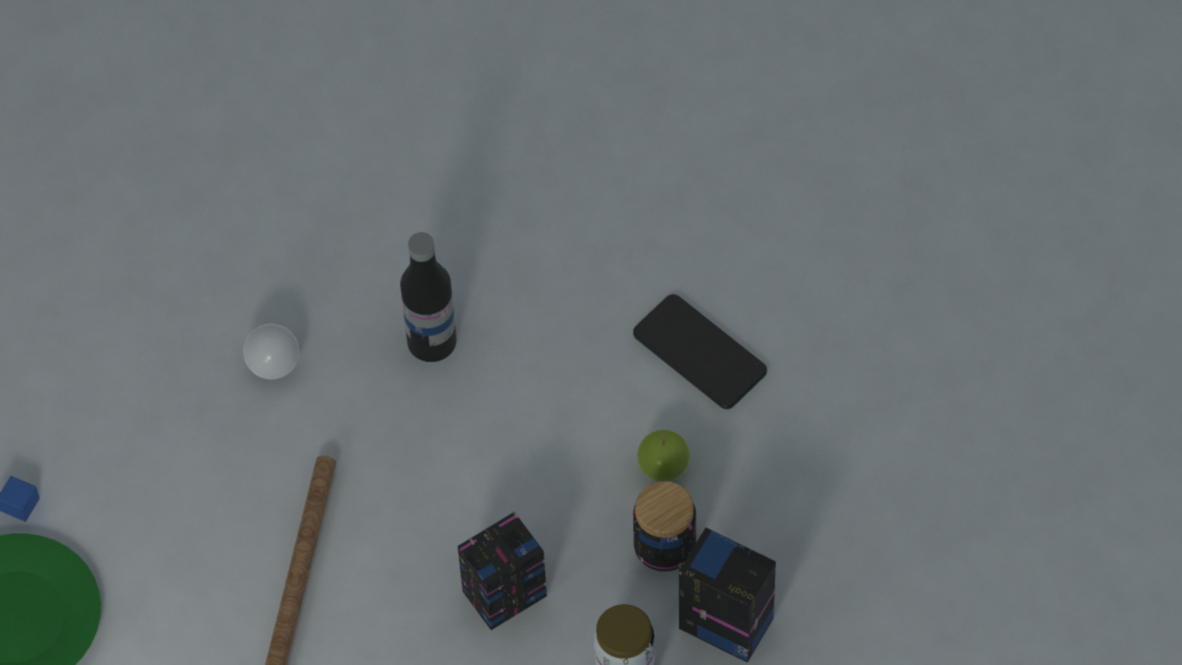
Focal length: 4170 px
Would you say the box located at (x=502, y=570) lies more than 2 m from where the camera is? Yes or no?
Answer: Yes.
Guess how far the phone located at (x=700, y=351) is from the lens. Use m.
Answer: 5.01 m.
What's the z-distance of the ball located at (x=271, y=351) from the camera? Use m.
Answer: 4.96 m.
